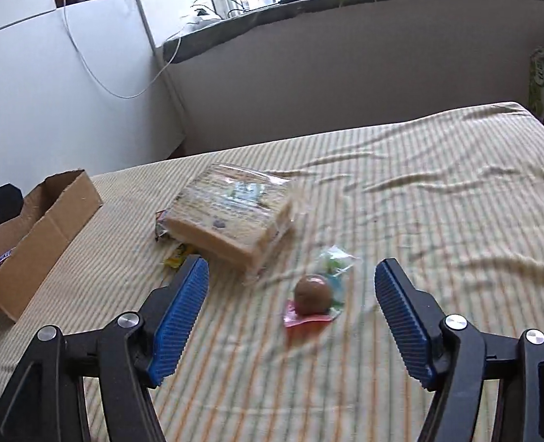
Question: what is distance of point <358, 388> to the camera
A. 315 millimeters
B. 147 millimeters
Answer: B

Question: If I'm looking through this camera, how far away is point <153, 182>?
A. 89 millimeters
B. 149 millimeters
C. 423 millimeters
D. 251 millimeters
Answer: C

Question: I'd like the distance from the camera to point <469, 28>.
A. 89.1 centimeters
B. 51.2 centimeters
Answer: B

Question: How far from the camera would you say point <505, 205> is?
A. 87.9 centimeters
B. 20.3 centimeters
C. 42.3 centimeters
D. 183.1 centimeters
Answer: B

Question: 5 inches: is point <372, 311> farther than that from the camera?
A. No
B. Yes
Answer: B

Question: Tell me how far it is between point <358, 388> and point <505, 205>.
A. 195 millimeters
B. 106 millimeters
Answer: A

